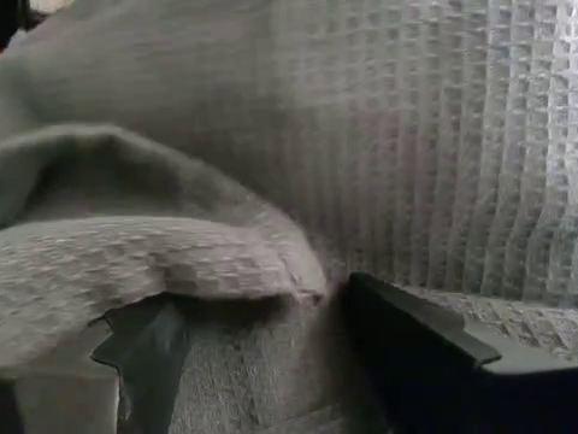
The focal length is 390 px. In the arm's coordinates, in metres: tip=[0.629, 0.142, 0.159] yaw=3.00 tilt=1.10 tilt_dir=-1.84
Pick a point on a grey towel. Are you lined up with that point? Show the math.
Grey towel: at (207, 271)
Going straight down, the gripper lands at: (274, 284)
Gap right in the image ≈ -0.021 m
Gap up in the image ≈ -0.012 m (as if seen from straight overhead; perspective puts the point's pixel above the landing spot)
Image right, in the arm's axes = (cos(yaw), sin(yaw)) = (cos(3.00), sin(3.00)) = (-0.990, 0.141)
Image up, in the arm's axes = (-sin(yaw), cos(yaw)) = (-0.141, -0.990)
Move = gap right × image right + gap up × image up = -0.021 × (-0.990, 0.141) + (-0.012) × (-0.141, -0.990) = (0.022, 0.009) m
Goal = tip + move = (0.629, 0.142) + (0.022, 0.009) = (0.651, 0.151) m
Length of the move = √(0.022² + 0.009²) = 0.024 m
Lined up (within 0.02 m)? 0.024 ≥ 0.02, so no
